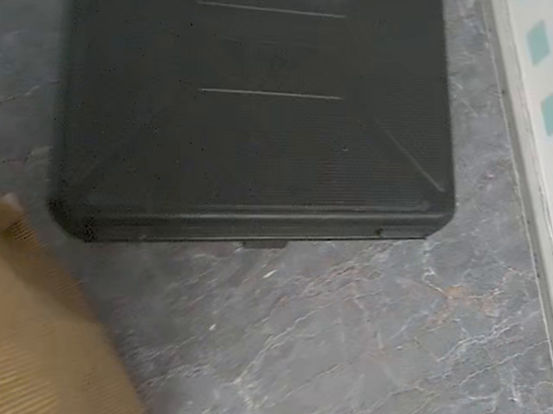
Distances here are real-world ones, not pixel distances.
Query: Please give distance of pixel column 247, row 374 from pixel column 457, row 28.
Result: Around 11.3 inches.
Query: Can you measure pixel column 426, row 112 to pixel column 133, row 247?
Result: It comes to 7.9 inches.
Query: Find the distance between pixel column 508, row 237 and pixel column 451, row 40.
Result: Roughly 6.0 inches.
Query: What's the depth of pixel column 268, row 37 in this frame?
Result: Its depth is about 13.9 inches.
